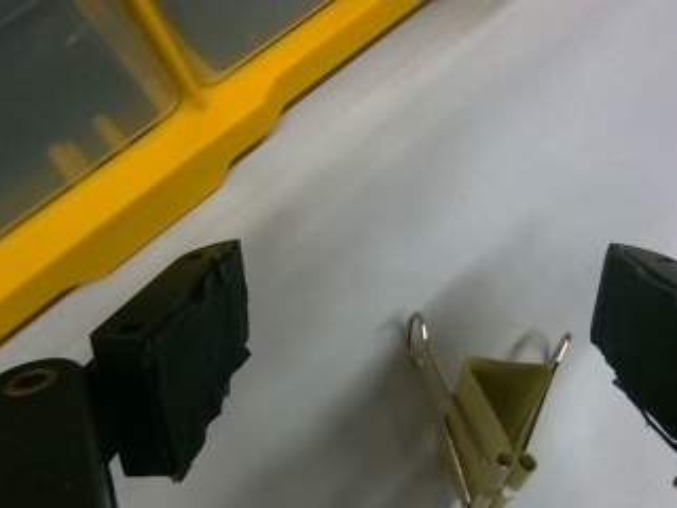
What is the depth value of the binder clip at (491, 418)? roughly 9.3 cm
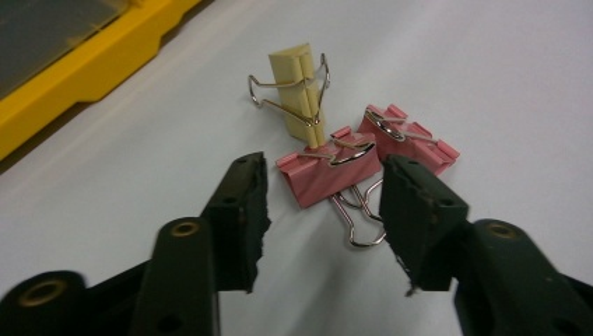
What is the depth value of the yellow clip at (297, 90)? roughly 13.6 cm
